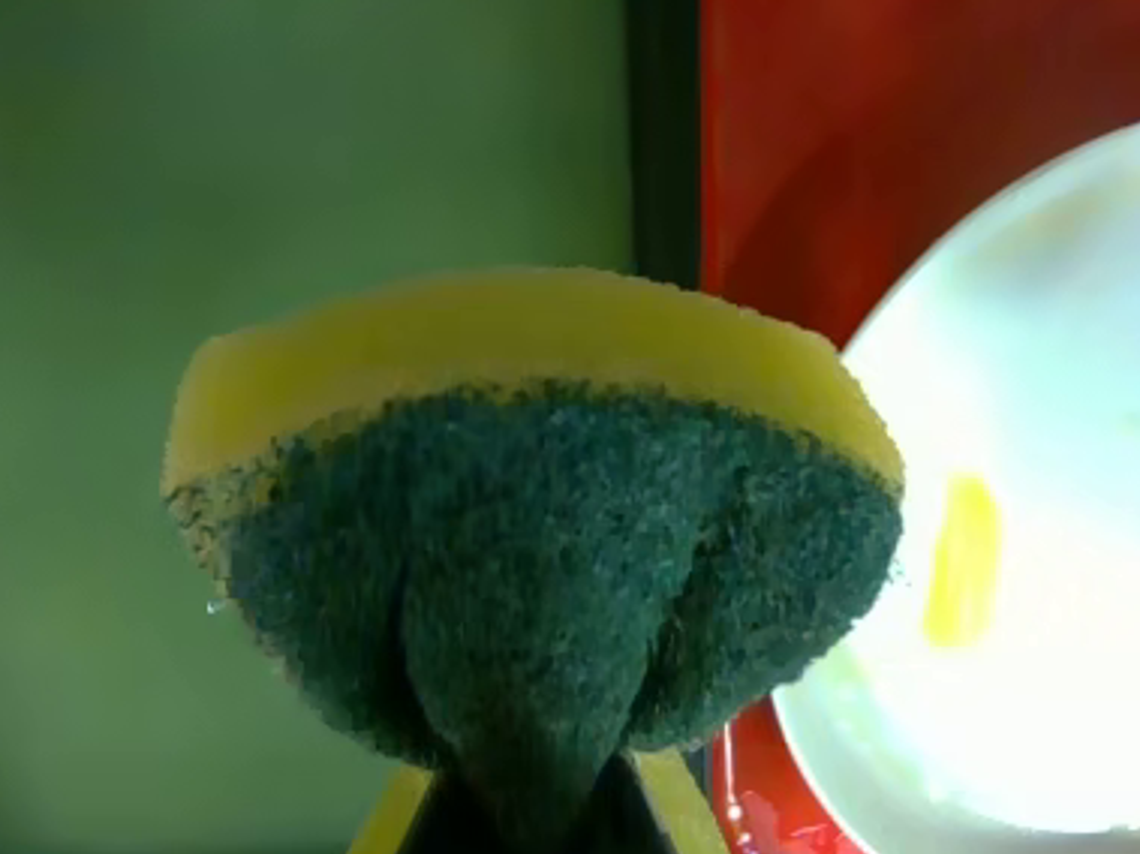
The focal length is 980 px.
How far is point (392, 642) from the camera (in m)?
0.073
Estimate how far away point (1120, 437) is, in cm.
21.4
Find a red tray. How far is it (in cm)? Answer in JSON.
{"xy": [961, 22], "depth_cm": 19.1}
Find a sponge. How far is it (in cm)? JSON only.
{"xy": [533, 476], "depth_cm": 6.6}
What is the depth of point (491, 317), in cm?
7.0
